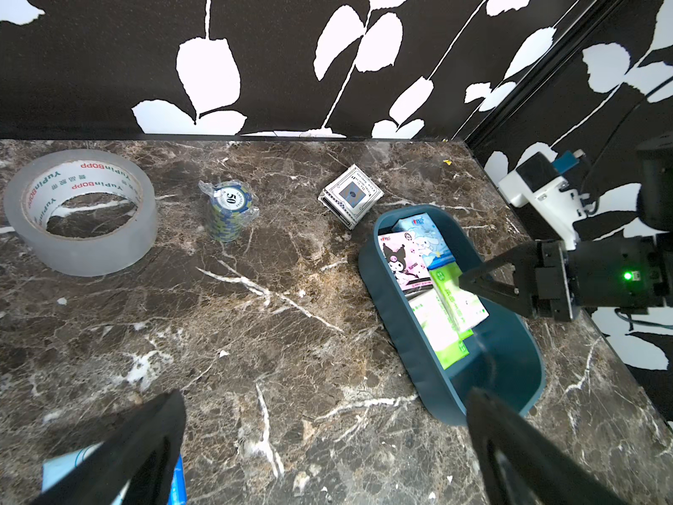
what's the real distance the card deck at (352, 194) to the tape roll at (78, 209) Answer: 31.1cm
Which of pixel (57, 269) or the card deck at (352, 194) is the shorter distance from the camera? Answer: pixel (57, 269)
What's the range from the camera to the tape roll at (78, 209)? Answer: 26.6cm
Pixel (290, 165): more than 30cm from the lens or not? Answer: yep
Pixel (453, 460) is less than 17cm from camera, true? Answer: nope
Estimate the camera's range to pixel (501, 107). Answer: 68.1cm
